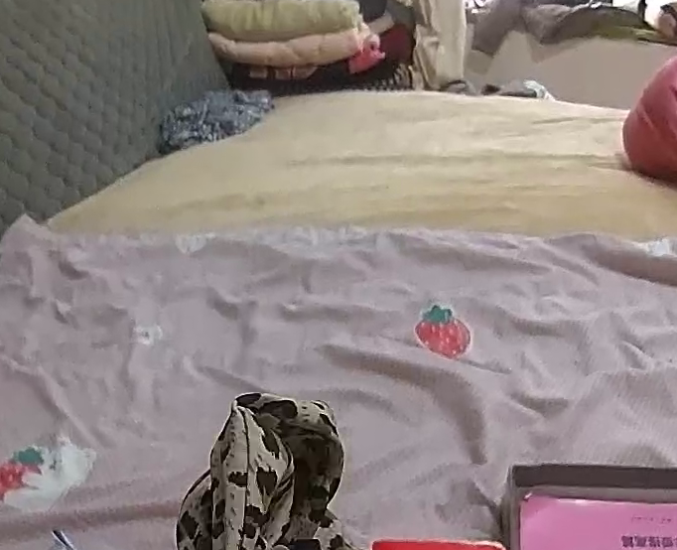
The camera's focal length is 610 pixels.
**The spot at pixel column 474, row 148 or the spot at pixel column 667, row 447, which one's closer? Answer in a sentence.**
Pretty sure it's the spot at pixel column 667, row 447.

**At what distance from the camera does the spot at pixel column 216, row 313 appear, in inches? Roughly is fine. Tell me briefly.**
26 inches or so.

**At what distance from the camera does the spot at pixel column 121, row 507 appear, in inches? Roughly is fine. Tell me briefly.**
Roughly 15 inches from the viewpoint.

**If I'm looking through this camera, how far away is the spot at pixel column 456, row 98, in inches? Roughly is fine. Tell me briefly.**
69 inches from the camera.

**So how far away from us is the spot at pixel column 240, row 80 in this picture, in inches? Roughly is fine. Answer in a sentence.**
The spot at pixel column 240, row 80 sits about 78 inches away.

